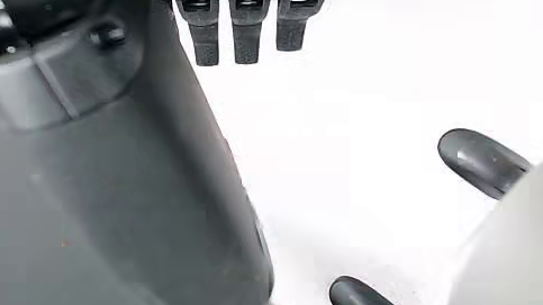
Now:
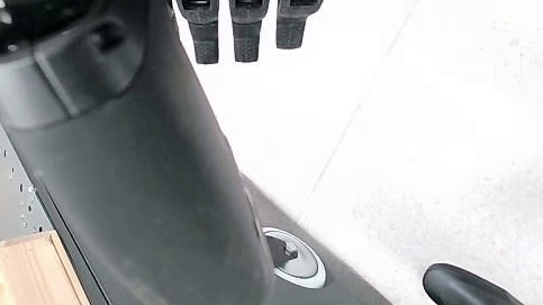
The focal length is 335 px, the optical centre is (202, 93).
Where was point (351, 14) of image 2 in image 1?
[257, 65]
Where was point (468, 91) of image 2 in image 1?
[346, 131]
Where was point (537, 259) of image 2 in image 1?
[410, 274]
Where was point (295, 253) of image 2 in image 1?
hidden
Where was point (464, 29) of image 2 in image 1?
[340, 80]
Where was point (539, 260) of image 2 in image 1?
[411, 275]
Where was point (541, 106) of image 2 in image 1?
[399, 142]
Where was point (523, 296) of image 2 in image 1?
out of view
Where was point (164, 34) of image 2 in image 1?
on the gripper
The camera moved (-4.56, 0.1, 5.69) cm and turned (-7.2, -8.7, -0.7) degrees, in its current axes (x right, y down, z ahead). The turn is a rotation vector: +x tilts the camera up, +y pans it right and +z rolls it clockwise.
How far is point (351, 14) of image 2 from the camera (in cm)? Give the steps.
Match in image 1: (257, 65)
Lens distortion: small
With the camera's turn undone = (257, 65) rotated by (7.2, 8.7, 0.7) degrees = (313, 21)
Parallax in x = 313 - 351 = -38 px
Pixels from centre = 313 - 202 = 111 px
Depth = (focal length * move right - pixels from centre * move ahead) / parallax = (335 * (-4.56) - 111 * 5.69) / (-38) = (-1527.6 - 631.59) / (-38) = -2159.19 / (-38) = 56.8 cm
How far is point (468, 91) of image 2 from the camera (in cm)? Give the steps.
Match in image 1: (346, 131)
Lens distortion: small
With the camera's turn undone = (346, 131) rotated by (7.2, 8.7, 0.7) degrees = (409, 92)
Parallax in x = 409 - 468 = -59 px
Pixels from centre = 409 - 202 = 207 px
Depth = (focal length * move right - pixels from centre * move ahead) / parallax = (335 * (-4.56) - 207 * 5.69) / (-59) = (-1527.6 - 1177.83) / (-59) = -2705.43 / (-59) = 45.9 cm
